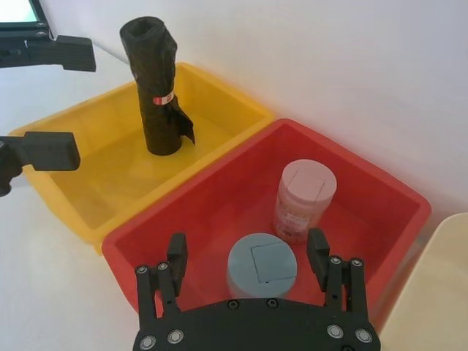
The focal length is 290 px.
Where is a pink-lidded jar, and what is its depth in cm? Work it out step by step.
Pixel: (308, 183)
Edge pixels: (277, 194), (326, 208)
Size in pixels = √((326 - 277)² + (208 - 194)²) = 51 px
Actual size ≈ 4.6 cm
Distance from the camera = focal length × actual size / size in pixels = 290 × 4.6 / 51 = 26.2 cm
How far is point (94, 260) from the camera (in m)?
0.286
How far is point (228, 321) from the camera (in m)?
0.104
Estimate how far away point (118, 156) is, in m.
0.376
